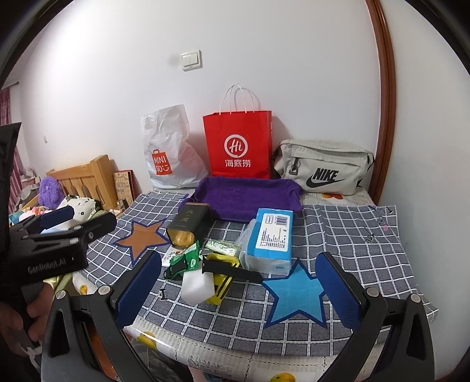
Query: Claim one: the white plastic bag seen at (x=173, y=163) is longer than the blue tissue pack seen at (x=270, y=244). Claim two: the white plastic bag seen at (x=173, y=163) is shorter than the blue tissue pack seen at (x=270, y=244). Which one can be rejected, claim two or claim one?
Result: claim two
Query: With the white plastic bag seen at (x=173, y=163) in the right hand and the blue tissue pack seen at (x=270, y=244) in the left, each pinched across its width, which hand has the smaller gap between its fingers, right arm or left arm?
Result: left arm
Query: If you average the pixel positions of the white foam block seen at (x=198, y=288) and the blue tissue pack seen at (x=270, y=244), is the result to the left or right of the white foam block seen at (x=198, y=288)?
Result: right
